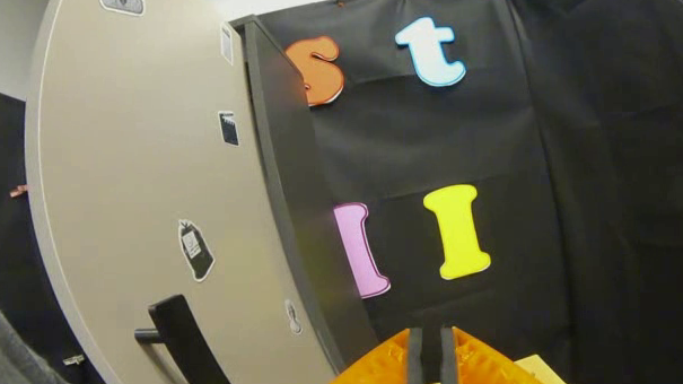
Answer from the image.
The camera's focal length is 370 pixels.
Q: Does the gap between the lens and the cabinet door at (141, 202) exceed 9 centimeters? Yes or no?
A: yes
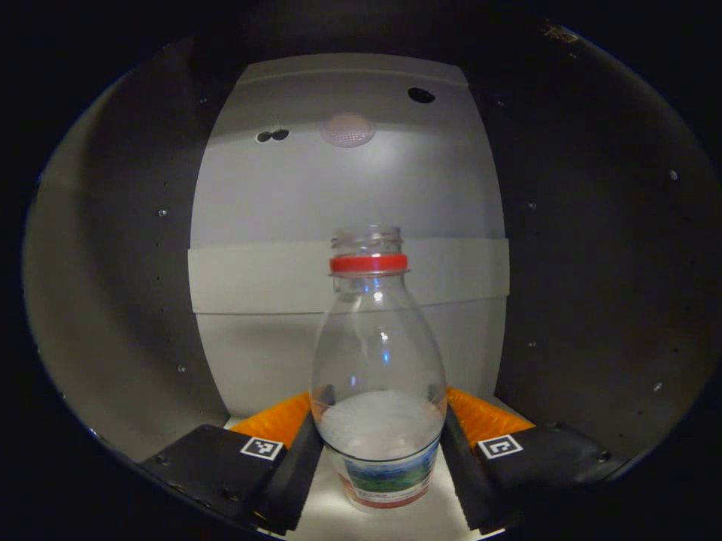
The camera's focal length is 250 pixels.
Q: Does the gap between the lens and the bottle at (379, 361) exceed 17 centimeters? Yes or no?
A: no
